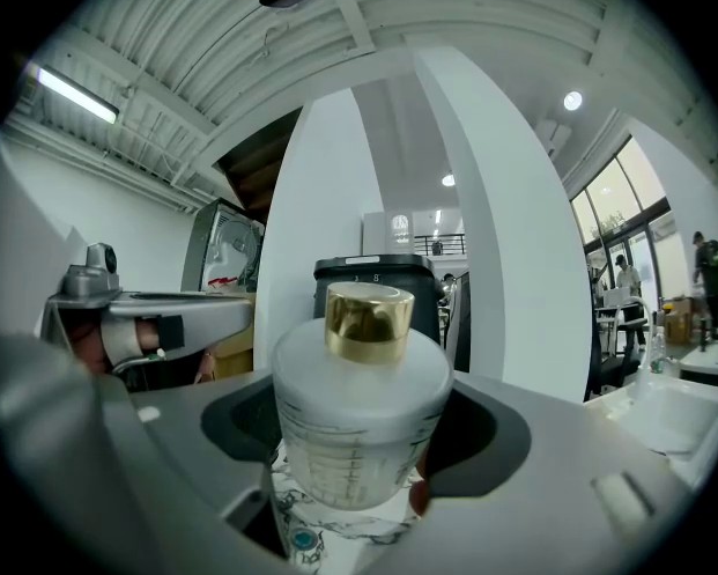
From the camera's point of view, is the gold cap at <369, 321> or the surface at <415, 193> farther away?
The farther one is the surface at <415, 193>.
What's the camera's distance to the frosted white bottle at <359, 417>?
About 5.6 cm from the camera.
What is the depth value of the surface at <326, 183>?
Around 115.8 cm.
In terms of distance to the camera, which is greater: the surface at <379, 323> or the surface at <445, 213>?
The surface at <445, 213> is further away.
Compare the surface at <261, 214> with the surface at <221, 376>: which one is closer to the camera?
The surface at <221, 376> is closest.
